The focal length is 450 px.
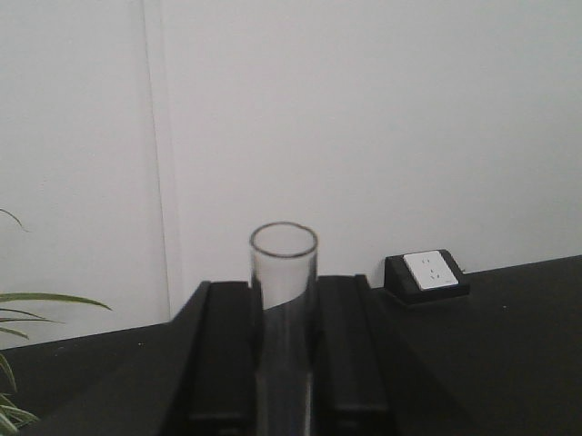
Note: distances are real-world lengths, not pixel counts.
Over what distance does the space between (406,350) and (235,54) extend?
0.729m

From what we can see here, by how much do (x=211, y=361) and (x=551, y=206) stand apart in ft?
3.802

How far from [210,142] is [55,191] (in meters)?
0.257

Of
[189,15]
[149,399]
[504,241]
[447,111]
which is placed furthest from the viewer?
[504,241]

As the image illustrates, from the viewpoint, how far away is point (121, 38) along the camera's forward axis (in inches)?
27.54

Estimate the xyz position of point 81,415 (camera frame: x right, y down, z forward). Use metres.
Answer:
(-0.030, 0.033, 0.069)

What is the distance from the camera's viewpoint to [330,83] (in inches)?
32.35

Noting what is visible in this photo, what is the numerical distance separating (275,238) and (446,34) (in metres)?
0.887

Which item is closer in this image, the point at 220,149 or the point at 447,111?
the point at 220,149

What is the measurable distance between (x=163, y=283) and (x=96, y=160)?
0.803 ft

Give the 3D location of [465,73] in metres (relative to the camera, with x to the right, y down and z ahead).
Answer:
(0.368, -0.250, 0.904)

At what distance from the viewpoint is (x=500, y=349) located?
73.4 centimetres

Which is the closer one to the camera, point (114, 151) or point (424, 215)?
point (114, 151)

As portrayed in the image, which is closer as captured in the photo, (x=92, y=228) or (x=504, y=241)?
(x=92, y=228)

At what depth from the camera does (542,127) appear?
993 mm

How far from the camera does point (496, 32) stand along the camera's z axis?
35.59 inches

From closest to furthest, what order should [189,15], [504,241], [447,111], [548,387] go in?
[548,387] → [189,15] → [447,111] → [504,241]

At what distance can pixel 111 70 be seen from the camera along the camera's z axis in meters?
0.704

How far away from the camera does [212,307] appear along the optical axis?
0.348ft

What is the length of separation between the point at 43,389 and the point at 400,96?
2.536ft

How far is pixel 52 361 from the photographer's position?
715mm

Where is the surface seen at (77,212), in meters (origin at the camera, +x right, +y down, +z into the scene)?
(-0.329, 0.022, 0.735)

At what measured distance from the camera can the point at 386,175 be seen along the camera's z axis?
2.956ft
